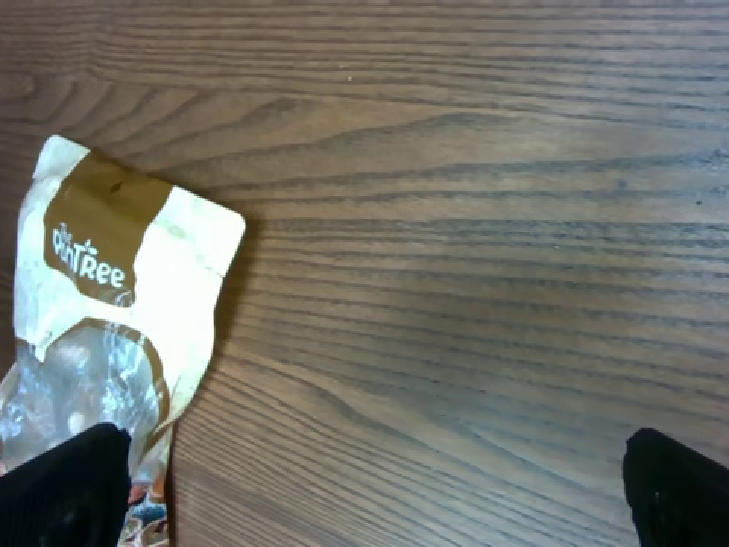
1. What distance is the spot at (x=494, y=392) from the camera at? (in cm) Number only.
18.8
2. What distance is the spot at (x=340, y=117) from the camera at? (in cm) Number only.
20.7
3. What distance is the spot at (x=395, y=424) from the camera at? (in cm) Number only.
20.9
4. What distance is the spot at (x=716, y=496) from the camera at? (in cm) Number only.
6.7
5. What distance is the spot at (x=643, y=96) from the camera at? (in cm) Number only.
15.5
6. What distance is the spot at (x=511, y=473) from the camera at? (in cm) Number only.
18.7
